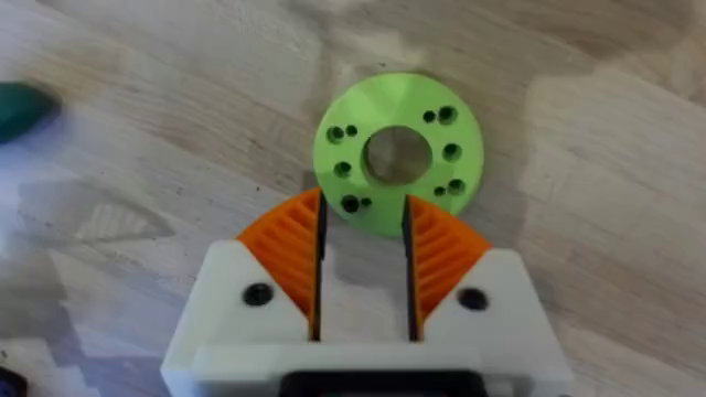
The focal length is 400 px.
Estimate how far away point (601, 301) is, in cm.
24.4
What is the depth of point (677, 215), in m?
0.23
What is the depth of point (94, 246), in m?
0.27
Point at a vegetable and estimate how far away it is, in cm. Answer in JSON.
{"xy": [17, 110], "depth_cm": 22.7}
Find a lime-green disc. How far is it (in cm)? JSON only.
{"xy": [398, 99], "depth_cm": 20.6}
